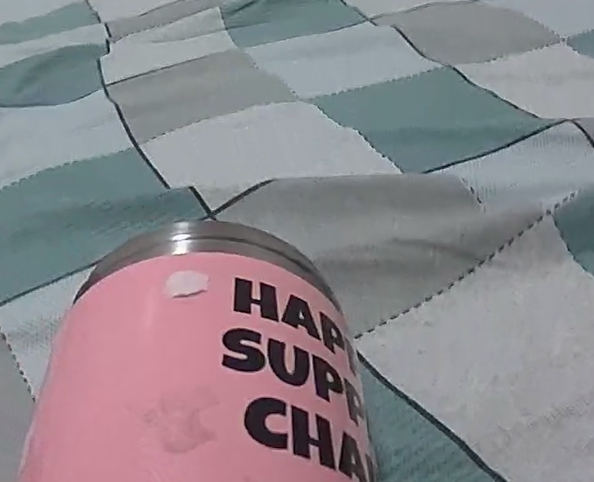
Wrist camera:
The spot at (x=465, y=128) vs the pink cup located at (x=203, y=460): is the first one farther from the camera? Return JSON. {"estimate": true}
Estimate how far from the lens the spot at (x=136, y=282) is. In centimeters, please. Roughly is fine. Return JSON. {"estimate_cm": 14}
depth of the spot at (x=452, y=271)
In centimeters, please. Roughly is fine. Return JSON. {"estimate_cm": 24}
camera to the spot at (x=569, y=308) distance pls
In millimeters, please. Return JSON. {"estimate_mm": 223}
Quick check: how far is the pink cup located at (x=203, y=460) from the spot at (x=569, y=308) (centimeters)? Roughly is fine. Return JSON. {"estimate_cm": 17}
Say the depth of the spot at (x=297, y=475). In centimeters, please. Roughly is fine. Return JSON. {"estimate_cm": 10}
